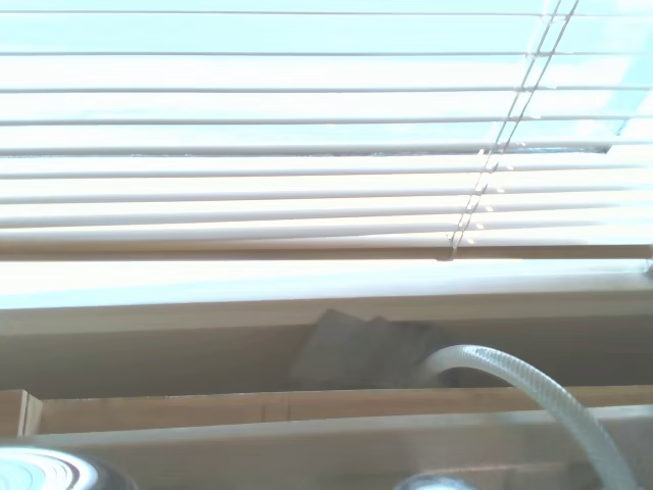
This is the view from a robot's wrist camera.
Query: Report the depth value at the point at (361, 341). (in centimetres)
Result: About 45.1 centimetres.
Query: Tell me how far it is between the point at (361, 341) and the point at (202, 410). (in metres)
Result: My estimate is 0.168 metres.
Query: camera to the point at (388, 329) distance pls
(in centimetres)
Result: That's 45.3 centimetres.
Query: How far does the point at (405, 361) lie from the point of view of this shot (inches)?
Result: I'd say 17.7 inches.
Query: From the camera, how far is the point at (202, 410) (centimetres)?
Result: Around 30.7 centimetres.
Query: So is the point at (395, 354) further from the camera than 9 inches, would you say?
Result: Yes.
